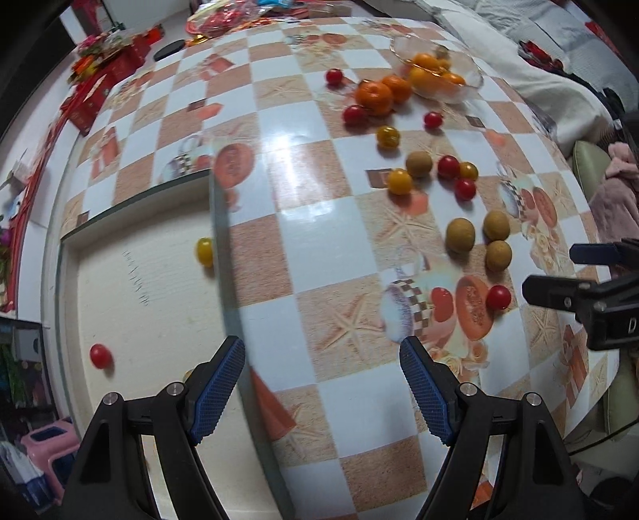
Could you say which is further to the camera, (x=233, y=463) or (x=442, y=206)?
(x=442, y=206)

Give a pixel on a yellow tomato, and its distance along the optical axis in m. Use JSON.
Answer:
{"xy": [204, 252], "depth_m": 0.164}

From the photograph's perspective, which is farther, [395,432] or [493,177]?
[493,177]

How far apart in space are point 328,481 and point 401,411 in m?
0.083

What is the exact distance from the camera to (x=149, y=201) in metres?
0.170

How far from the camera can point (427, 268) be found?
0.595ft

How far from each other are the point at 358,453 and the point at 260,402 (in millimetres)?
85

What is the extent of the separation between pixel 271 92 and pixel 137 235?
0.213 m

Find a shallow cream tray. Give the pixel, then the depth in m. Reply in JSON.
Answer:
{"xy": [131, 304], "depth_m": 0.169}

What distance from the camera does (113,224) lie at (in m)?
0.174

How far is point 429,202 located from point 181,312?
225 millimetres

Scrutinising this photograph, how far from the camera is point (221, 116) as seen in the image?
0.723ft

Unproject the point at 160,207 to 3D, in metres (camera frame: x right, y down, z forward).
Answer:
(-0.147, -0.059, 0.184)

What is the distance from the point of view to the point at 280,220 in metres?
0.190

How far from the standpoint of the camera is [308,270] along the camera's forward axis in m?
0.181

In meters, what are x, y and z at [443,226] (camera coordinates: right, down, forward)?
(0.104, -0.040, 0.189)

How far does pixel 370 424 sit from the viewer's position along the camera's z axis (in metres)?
0.156

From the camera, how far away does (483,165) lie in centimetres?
20.6

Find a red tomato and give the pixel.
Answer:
(100,355)

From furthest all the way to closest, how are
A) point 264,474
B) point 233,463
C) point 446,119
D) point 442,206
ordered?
1. point 446,119
2. point 442,206
3. point 233,463
4. point 264,474
